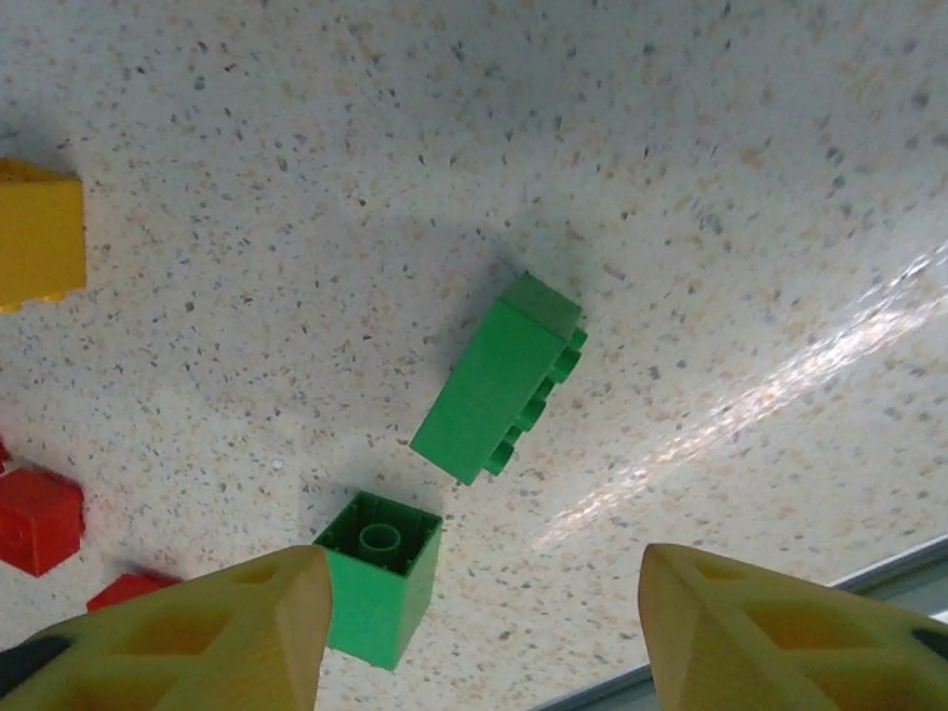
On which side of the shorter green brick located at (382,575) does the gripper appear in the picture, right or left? right
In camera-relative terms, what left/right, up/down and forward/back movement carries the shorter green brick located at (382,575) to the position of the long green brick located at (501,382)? right: 1 in / up: 2 in / back: 1 in
